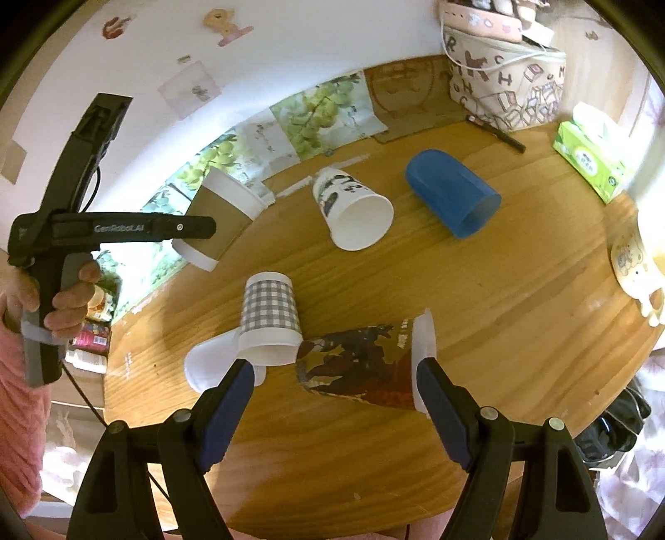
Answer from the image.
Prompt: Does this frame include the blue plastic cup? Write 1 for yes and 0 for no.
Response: 1

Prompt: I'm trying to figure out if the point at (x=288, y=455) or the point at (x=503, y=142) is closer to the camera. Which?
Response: the point at (x=288, y=455)

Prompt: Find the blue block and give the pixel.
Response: not in the image

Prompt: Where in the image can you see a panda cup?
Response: (x=353, y=212)

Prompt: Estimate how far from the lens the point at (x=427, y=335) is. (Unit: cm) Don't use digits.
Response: seventeen centimetres

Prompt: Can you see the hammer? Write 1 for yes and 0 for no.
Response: 0

